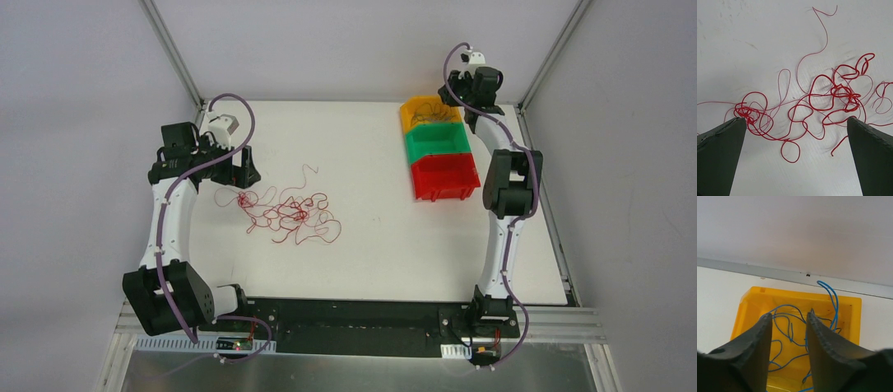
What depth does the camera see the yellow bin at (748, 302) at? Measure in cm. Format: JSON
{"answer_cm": 26.9}
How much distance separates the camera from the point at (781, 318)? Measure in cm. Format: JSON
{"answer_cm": 29.3}
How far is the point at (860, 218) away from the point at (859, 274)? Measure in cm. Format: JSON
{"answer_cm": 12.0}
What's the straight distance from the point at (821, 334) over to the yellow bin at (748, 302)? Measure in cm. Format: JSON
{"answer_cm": 19.4}
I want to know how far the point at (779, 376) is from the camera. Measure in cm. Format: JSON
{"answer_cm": 25.9}
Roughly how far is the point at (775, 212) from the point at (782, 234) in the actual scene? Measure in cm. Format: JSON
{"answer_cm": 4.0}
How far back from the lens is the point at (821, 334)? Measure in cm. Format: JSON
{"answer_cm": 9.6}
